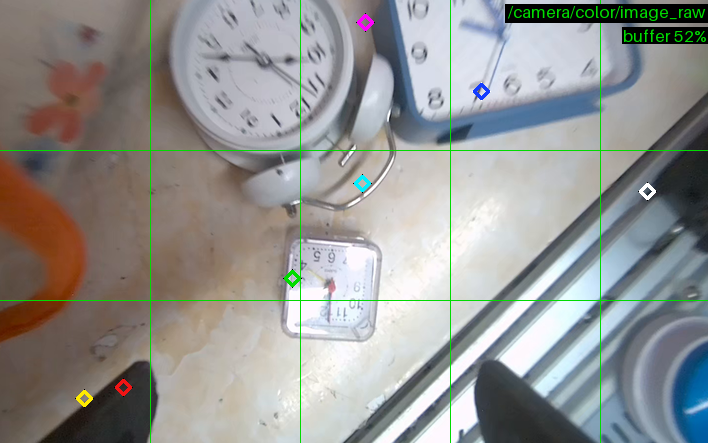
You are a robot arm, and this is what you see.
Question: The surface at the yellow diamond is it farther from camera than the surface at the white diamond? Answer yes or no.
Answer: No

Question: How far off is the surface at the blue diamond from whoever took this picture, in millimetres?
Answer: 209

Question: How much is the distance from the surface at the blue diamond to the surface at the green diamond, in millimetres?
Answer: 160

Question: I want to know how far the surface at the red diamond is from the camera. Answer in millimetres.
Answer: 79

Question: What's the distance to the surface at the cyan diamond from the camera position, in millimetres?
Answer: 233

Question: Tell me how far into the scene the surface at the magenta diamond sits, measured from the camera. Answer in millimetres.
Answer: 228

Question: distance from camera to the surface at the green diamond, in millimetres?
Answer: 212

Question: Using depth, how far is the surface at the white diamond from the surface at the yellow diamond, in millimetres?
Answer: 415

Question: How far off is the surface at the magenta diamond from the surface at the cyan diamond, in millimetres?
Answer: 107

